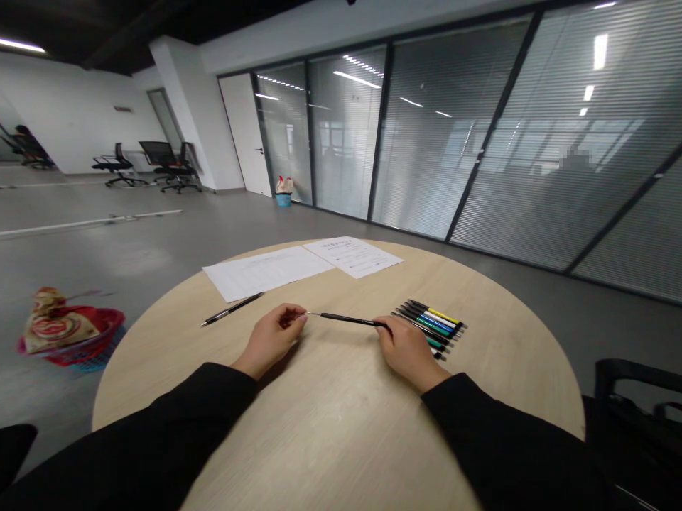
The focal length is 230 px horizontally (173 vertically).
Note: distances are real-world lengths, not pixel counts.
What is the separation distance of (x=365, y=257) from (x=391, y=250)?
0.413 ft

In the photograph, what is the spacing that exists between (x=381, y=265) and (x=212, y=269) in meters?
0.478

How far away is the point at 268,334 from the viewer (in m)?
0.355

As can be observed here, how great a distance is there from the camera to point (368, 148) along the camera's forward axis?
273.9cm

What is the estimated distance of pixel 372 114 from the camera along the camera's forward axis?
2.406 meters

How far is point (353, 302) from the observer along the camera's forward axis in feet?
1.756

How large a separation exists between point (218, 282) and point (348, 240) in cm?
47.5

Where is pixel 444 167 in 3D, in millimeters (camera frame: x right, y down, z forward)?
(2922, -3264, 6120)

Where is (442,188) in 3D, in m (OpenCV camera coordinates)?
(2.506, -2.183, 5.368)

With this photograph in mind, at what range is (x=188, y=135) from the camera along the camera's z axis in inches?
168.02

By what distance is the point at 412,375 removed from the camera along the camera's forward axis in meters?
0.312

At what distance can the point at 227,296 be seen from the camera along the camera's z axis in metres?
0.547

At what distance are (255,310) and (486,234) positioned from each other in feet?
9.845

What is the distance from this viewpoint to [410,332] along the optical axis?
34.0cm

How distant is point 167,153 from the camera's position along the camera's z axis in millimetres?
5054

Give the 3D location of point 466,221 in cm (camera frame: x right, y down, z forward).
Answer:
(161.1, -58.8, 277.6)
